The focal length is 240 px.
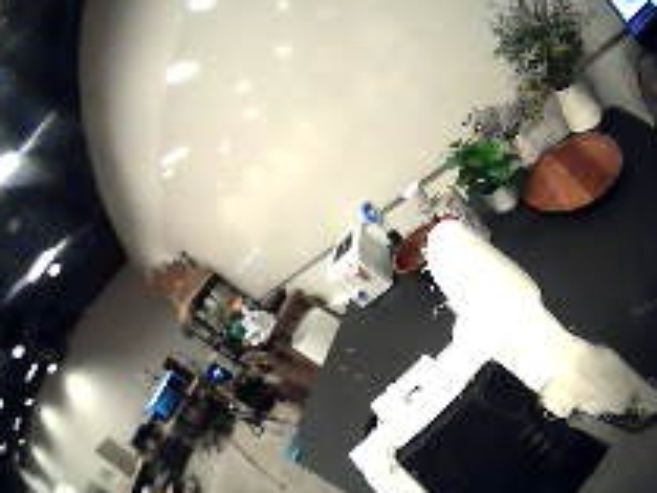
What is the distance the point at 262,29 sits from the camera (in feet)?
2.10

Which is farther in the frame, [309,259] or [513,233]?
[309,259]

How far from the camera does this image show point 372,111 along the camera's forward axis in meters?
0.71

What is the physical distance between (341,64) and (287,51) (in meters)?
0.21

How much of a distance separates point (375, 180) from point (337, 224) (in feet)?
1.08

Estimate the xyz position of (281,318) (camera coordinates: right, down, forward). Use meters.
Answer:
(-0.313, 0.474, 1.543)

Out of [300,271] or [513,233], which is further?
[300,271]

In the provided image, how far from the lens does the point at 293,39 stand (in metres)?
0.63

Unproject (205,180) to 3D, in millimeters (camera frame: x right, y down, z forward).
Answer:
(-778, -392, 1383)

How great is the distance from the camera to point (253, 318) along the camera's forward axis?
1458 mm

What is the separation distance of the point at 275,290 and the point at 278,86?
156.7 cm

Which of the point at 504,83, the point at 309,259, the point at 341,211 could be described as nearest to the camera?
the point at 504,83

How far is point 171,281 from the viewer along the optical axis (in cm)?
213.2

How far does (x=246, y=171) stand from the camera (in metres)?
1.17

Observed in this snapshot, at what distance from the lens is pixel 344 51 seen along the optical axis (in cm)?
60.2

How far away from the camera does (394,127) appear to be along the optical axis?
713 millimetres

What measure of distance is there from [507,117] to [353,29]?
20.98 inches

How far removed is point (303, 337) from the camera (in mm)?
1355

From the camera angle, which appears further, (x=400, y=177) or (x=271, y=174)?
(x=271, y=174)

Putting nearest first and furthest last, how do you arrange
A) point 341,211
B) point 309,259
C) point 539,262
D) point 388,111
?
point 539,262 → point 388,111 → point 341,211 → point 309,259

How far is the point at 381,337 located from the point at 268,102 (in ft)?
3.13

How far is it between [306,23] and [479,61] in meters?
0.56

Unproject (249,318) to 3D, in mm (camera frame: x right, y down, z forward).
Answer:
(-494, 453, 1453)
